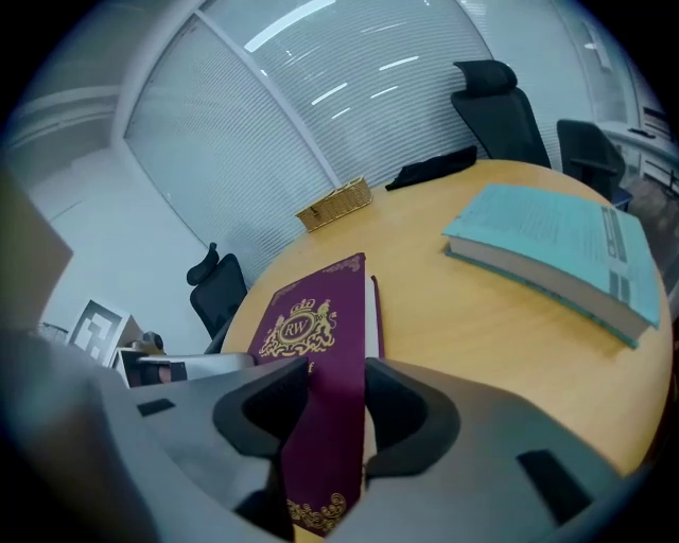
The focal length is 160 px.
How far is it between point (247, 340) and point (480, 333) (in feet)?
1.260

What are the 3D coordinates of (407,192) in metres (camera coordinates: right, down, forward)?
(0.206, -0.253, 0.431)

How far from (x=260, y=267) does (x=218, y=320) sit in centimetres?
47.0

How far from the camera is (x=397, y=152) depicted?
600 mm

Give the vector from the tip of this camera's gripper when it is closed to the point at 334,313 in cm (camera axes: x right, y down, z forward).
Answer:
(0.3, -2.3, 1.7)

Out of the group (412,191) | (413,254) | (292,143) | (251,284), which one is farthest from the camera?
(251,284)

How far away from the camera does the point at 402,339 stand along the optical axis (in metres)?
0.149

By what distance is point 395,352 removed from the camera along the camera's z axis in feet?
0.469

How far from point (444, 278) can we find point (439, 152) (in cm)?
77.8

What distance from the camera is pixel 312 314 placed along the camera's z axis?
133 millimetres

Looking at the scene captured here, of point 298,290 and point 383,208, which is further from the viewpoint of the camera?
point 383,208

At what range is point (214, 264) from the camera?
2.671 ft

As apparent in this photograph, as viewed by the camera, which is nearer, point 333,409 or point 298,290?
point 333,409

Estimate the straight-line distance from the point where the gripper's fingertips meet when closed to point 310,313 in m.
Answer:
0.039

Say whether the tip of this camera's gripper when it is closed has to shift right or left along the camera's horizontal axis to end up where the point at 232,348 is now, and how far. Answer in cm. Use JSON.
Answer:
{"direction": "left", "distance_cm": 24.3}

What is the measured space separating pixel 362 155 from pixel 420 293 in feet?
2.408

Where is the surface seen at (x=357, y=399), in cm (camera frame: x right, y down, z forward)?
(1.0, 7.3, 8.1)

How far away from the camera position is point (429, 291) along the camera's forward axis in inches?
6.76

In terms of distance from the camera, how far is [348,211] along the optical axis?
56.8 cm

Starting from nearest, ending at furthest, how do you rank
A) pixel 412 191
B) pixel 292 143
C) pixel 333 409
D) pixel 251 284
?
pixel 333 409, pixel 412 191, pixel 292 143, pixel 251 284

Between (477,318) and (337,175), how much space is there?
0.799 m

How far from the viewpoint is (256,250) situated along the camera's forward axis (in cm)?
102.0

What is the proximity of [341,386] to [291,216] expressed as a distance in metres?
0.912

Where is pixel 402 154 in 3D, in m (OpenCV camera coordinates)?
(0.287, -0.558, 0.603)

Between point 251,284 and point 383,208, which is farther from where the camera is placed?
point 251,284

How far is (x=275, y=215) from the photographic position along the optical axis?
2.809ft

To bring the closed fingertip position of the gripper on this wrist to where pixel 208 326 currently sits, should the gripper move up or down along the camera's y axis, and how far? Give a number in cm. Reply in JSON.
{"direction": "down", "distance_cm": 27.2}
